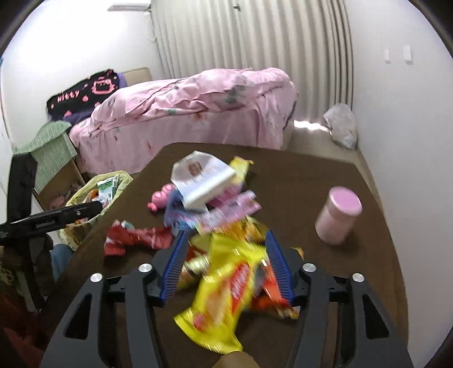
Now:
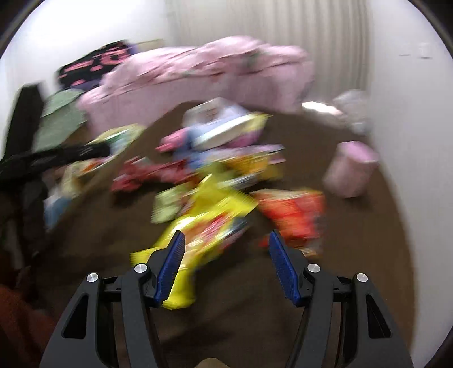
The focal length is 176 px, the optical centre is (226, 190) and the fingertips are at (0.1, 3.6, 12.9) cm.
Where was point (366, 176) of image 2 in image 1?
[351, 225]
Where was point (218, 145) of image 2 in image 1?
[205, 201]
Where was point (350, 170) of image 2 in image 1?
[336, 219]
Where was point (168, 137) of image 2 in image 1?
[157, 193]
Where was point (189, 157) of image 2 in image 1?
[177, 217]
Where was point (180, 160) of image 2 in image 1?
[168, 225]
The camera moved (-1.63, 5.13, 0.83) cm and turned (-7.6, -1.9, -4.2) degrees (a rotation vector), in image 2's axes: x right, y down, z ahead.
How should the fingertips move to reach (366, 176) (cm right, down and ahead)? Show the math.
Match in image 1: (351, 225)
Lens distortion: too large to triangulate
Estimated depth ≈ 18.7 cm
Right of the camera ≈ 19.6 cm
Down from the camera ≈ -1.9 cm
Offset = (right, down, depth) − fingertips = (19.6, -1.9, 18.7) − (0.1, 3.6, 12.9) = (19.5, -5.5, 5.8) cm
Between the fingers? no
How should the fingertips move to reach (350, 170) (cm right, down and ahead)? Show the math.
Match in image 1: (336, 219)
Lens distortion: too large to triangulate
Estimated depth ≈ 18.9 cm
Right of the camera ≈ 16.4 cm
Down from the camera ≈ -2.7 cm
Offset = (right, down, depth) − fingertips = (16.4, -2.7, 18.9) − (0.1, 3.6, 12.9) = (16.3, -6.3, 6.0) cm
Between the fingers? no
